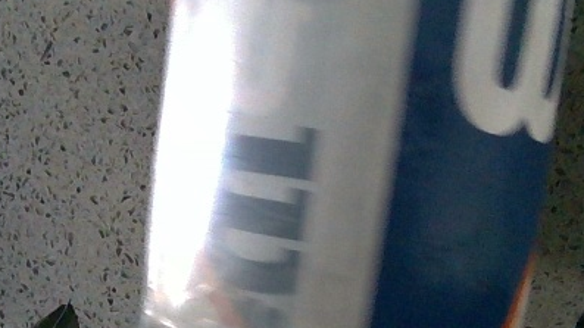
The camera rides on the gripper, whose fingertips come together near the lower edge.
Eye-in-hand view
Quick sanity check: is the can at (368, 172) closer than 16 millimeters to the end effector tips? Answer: No.
